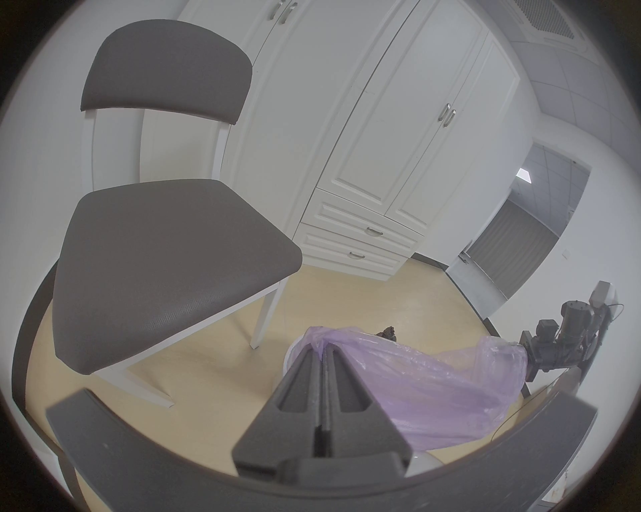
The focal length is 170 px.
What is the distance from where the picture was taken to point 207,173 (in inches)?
23.16

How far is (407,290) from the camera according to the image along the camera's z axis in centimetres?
132.7

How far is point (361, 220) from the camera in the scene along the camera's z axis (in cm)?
86.5

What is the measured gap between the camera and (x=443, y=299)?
1518 millimetres

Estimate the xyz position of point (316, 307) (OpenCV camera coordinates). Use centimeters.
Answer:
(-1.7, 24.1, 80.9)

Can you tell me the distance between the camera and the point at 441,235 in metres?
1.812

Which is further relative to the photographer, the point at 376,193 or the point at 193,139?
the point at 376,193

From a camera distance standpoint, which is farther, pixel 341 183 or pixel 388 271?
pixel 388 271

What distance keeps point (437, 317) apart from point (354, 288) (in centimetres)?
82.1

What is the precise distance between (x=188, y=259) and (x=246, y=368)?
0.456 m

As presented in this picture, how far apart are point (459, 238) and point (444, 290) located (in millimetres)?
763

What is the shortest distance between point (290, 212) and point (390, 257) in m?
0.708

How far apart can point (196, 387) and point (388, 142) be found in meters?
1.118

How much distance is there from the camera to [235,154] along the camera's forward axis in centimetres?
56.8

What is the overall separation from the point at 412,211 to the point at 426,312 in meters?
0.828

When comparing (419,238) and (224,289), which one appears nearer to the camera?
(224,289)

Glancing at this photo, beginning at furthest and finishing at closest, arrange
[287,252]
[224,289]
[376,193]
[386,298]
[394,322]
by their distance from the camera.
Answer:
1. [386,298]
2. [394,322]
3. [376,193]
4. [287,252]
5. [224,289]

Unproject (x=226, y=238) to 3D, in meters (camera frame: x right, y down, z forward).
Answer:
(-0.153, -0.030, 0.260)

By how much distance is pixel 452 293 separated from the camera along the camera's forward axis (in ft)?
5.821

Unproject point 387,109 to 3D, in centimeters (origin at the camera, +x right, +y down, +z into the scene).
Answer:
(26.8, -59.1, 53.2)

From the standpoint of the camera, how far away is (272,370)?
0.505 m

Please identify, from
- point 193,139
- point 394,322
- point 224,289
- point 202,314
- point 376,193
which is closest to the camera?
point 202,314

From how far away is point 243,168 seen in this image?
611 millimetres
